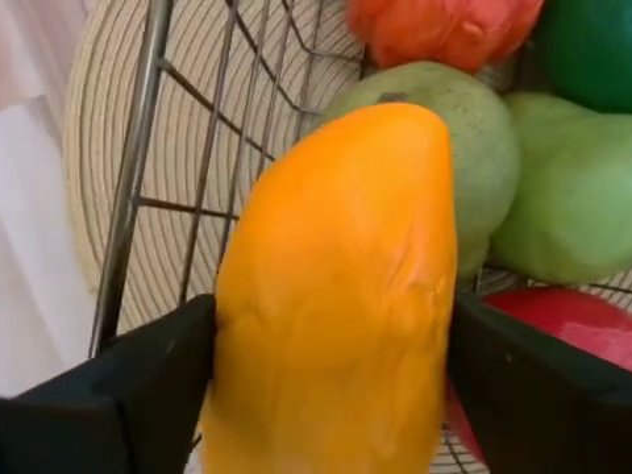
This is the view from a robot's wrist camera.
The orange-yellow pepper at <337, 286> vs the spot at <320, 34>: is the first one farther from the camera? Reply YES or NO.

NO

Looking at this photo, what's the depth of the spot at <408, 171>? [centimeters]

9.0

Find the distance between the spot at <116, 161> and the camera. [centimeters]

20.3

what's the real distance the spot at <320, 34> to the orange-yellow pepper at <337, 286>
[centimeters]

17.0

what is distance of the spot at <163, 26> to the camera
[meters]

0.084

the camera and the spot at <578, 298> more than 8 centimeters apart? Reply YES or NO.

YES

